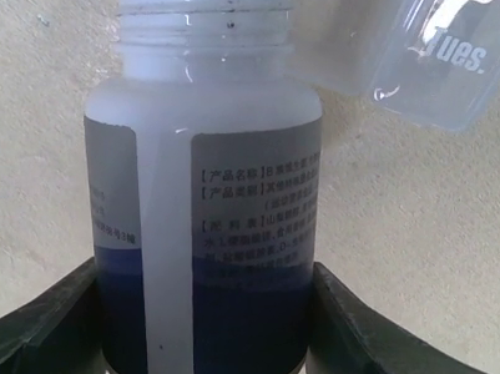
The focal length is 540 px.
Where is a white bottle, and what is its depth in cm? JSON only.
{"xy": [200, 125], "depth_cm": 9.5}
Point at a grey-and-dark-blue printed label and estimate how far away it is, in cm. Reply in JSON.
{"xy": [256, 168], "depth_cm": 9.8}
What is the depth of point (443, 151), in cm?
16.7
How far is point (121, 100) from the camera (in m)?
0.099
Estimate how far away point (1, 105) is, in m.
0.168
